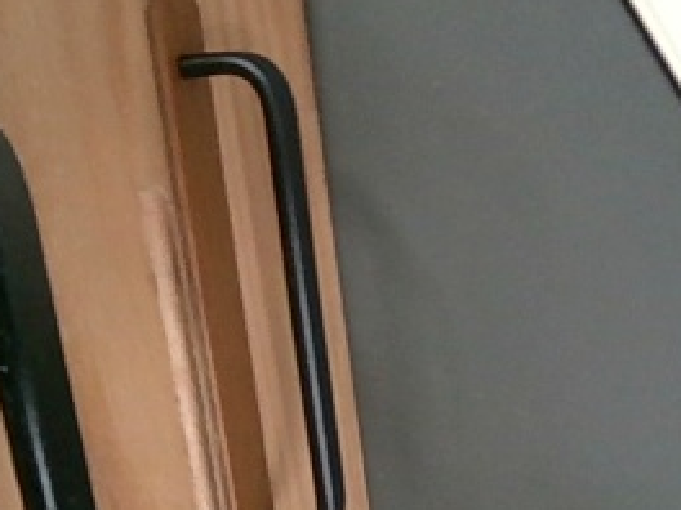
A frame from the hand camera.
<question>closer to camera: the spot at pixel (x=426, y=415) or the spot at pixel (x=334, y=475)?</question>
<answer>The spot at pixel (x=334, y=475)</answer>
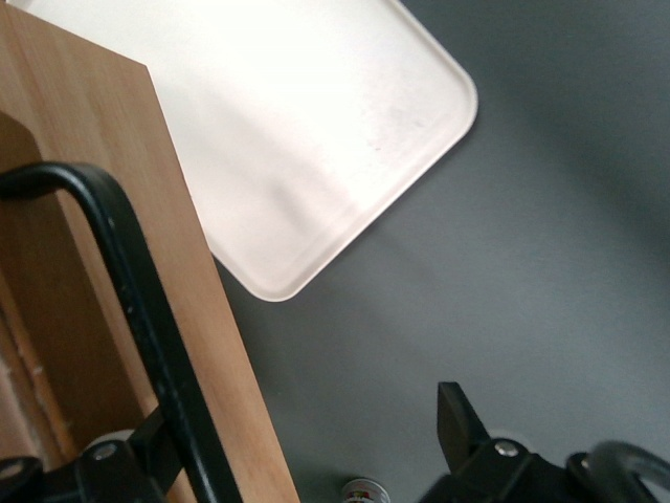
<question>closer to camera: the spot at pixel (x=404, y=367) or the black handle near (x=141, y=314)?</question>
<answer>The black handle near (x=141, y=314)</answer>
